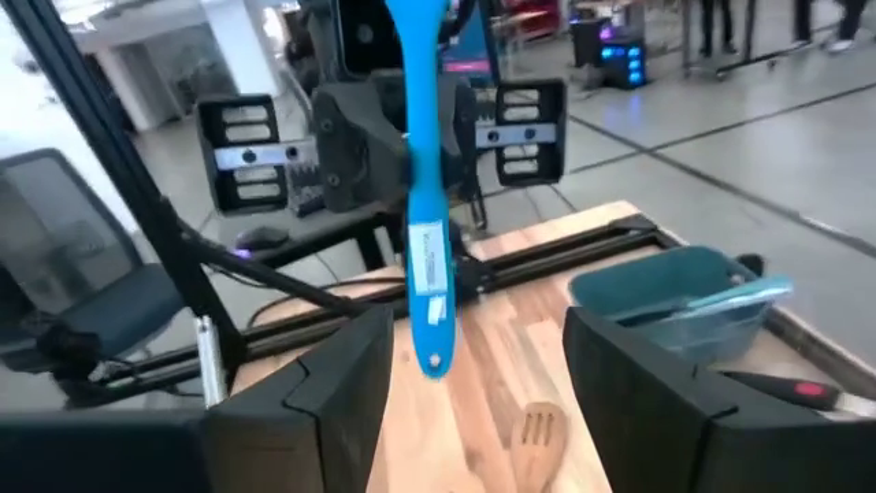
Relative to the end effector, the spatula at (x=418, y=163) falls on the left.
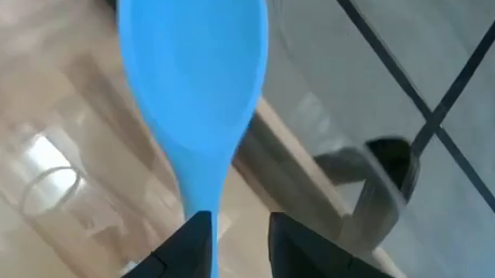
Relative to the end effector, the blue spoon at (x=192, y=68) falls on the left.
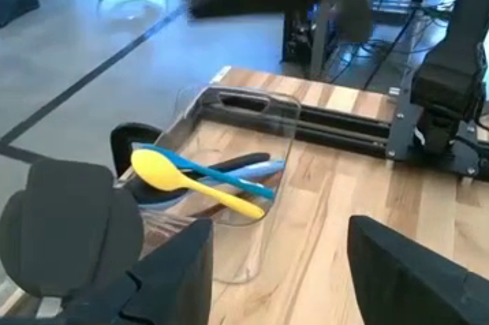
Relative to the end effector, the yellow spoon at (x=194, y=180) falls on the left.
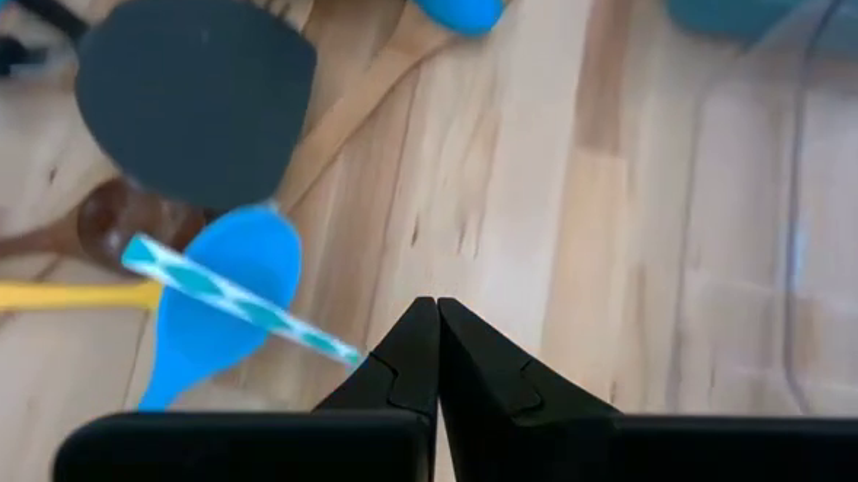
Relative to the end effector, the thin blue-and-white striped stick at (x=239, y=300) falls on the left.
